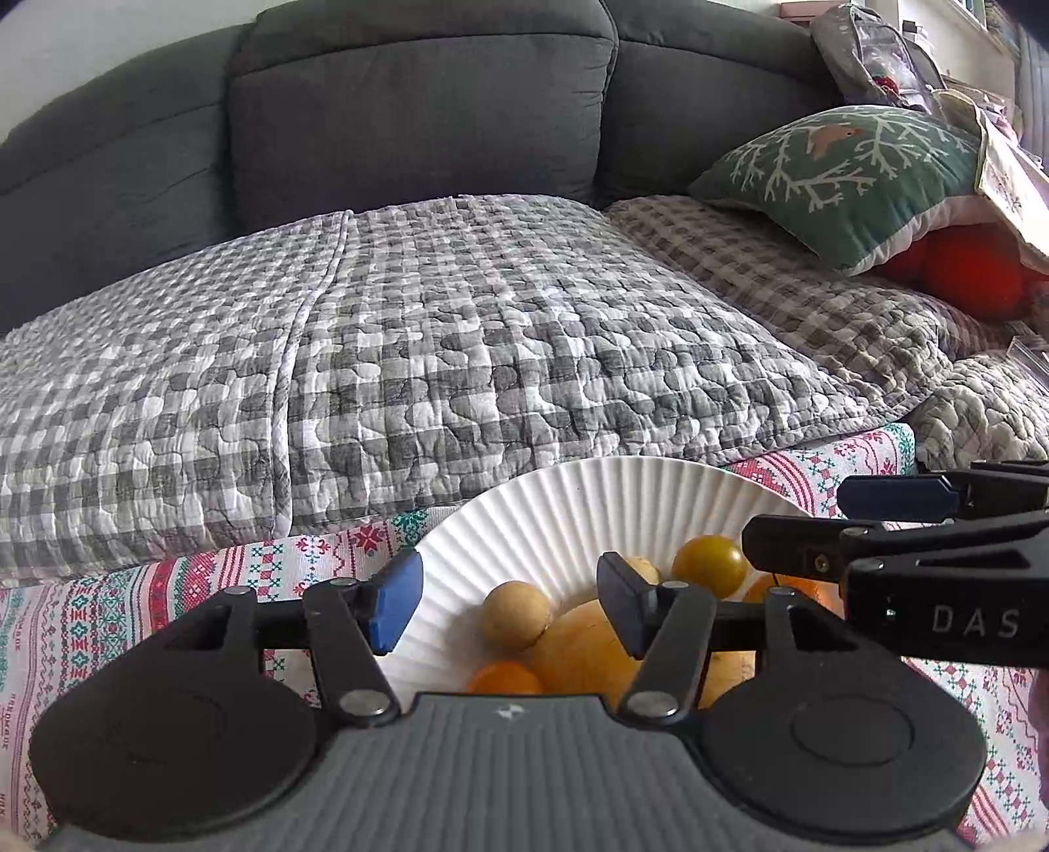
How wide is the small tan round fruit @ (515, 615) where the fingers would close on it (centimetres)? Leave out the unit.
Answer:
2.6
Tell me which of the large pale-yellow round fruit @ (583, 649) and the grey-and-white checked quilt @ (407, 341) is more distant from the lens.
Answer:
grey-and-white checked quilt
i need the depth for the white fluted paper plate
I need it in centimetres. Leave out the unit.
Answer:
22.3
